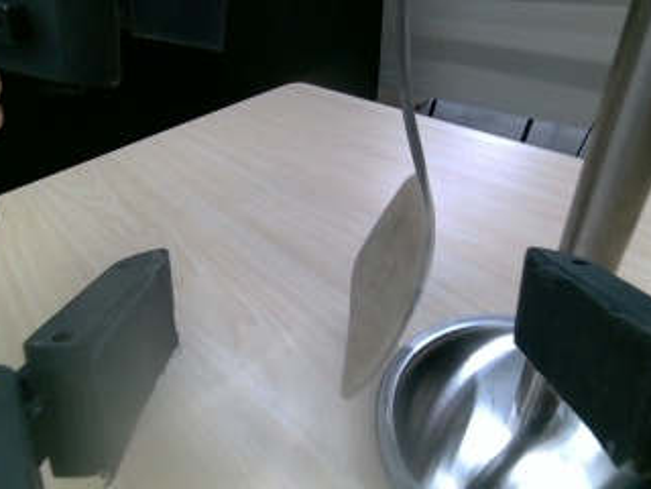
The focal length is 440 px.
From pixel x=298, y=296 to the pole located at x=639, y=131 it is 0.23 m.
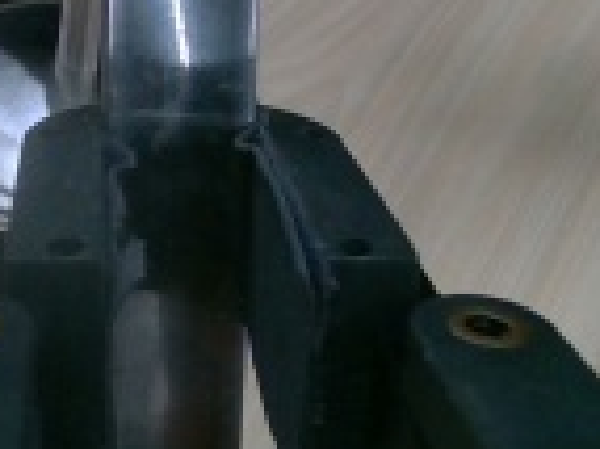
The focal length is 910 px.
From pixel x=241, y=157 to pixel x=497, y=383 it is 0.04 m.
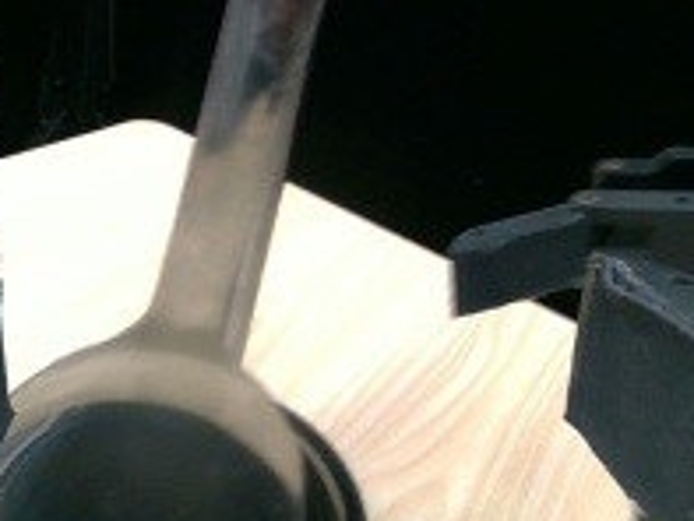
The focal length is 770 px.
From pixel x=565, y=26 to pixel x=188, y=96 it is 0.68 m.
